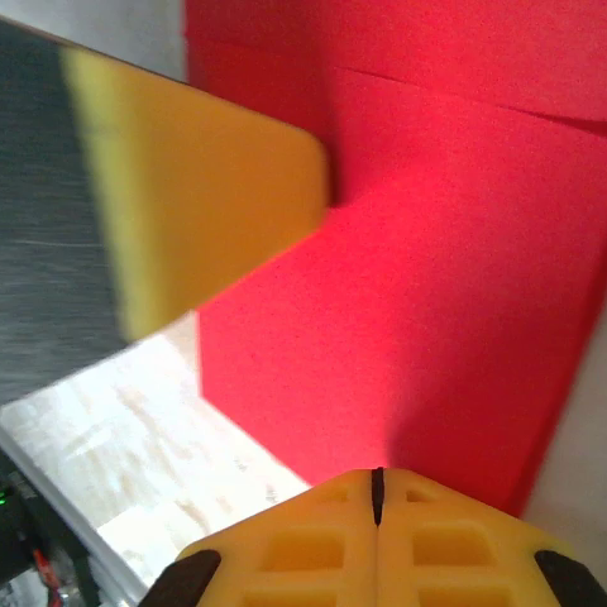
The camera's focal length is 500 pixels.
Measured against the claw, the red paper sheet located at x=592, y=60 lies right.
In end-effector coordinates, the vertical delta from the gripper's pointing axis to the red paper sheet located at x=592, y=60 is 7.4 cm up.
